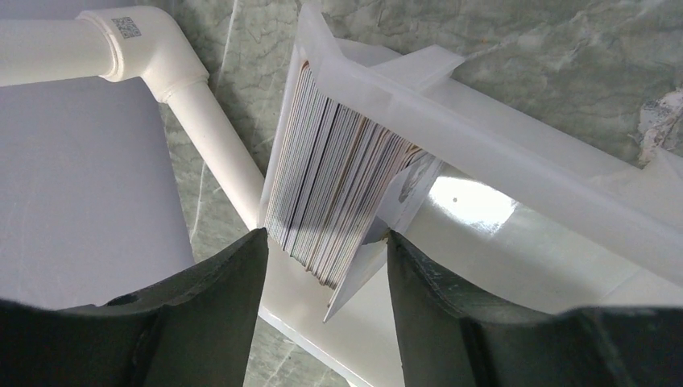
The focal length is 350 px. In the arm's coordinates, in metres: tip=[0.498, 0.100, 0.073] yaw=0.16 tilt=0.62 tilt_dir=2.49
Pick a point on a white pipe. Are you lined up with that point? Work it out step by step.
White pipe: pixel (53, 50)
Where the gripper would land if lowered vertically: (326, 236)
Gap right in the picture ~ -0.125 m
Gap up in the picture ~ 0.072 m
Picture right, in the arm's axes = (cos(yaw), sin(yaw)) = (cos(0.16), sin(0.16)) = (0.987, 0.159)
Picture up, in the arm's axes = (-sin(yaw), cos(yaw)) = (-0.159, 0.987)
Move = gap right * picture right + gap up * picture up = -0.125 * (0.987, 0.159) + 0.072 * (-0.159, 0.987) = (-0.135, 0.051) m
Goal = tip + move = (0.498, 0.100) + (-0.135, 0.051) = (0.363, 0.151) m
Distance to move = sqrt((-0.135)**2 + 0.051**2) = 0.144 m
Lined up (within 0.02 m)? 0.144 >= 0.02, so no
